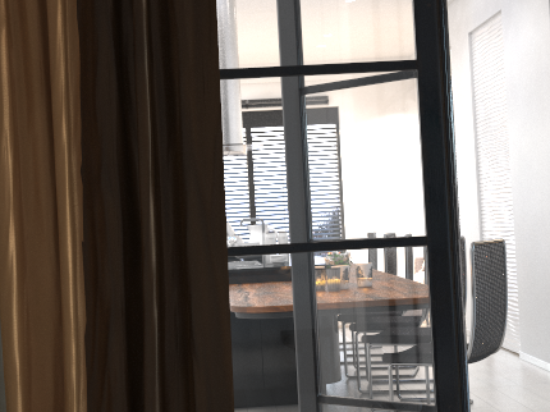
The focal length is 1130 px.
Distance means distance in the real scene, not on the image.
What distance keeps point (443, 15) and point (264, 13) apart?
520mm

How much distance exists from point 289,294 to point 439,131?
2.12ft

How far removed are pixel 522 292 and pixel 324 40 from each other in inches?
225

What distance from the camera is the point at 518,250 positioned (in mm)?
8672

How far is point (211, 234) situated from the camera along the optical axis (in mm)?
2874

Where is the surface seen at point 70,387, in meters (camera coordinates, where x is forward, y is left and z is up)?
(2.86, 0.52, -0.46)

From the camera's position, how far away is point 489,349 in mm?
5871

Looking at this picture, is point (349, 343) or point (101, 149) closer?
point (101, 149)

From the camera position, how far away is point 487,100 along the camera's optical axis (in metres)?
9.47

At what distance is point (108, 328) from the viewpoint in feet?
9.60

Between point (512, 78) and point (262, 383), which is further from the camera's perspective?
point (512, 78)

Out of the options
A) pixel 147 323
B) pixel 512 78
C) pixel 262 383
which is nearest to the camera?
pixel 147 323

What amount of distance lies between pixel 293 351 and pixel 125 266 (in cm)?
62

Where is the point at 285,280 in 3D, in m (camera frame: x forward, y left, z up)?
(3.28, -0.03, -0.22)

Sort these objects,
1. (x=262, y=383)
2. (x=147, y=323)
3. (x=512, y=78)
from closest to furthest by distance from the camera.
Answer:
(x=147, y=323) < (x=262, y=383) < (x=512, y=78)

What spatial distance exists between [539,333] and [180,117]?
588cm

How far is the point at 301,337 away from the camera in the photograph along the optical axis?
10.8ft

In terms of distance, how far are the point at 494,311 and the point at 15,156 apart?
3.46 meters

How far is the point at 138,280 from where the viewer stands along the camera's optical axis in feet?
9.73

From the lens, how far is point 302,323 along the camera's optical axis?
329 cm

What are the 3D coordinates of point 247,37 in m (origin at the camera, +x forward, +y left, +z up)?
(3.29, 0.08, 0.49)

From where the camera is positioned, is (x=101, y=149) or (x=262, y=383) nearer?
(x=101, y=149)

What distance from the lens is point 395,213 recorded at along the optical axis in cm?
331
